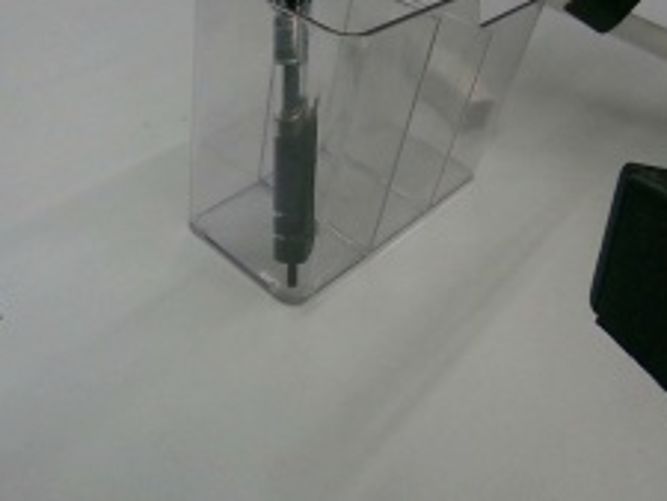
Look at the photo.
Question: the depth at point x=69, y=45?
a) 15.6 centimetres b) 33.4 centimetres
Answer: b

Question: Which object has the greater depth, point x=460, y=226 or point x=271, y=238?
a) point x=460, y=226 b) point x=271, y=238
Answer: a

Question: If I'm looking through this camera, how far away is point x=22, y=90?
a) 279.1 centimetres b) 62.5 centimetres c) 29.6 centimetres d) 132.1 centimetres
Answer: c

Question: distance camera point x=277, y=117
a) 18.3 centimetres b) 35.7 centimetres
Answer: a

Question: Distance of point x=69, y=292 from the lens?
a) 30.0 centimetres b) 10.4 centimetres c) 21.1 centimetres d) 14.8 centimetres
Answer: c

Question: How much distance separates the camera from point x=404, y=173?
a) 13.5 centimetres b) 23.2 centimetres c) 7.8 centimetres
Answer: b

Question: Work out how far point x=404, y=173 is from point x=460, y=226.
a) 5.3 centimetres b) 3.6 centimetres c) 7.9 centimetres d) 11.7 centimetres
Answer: a

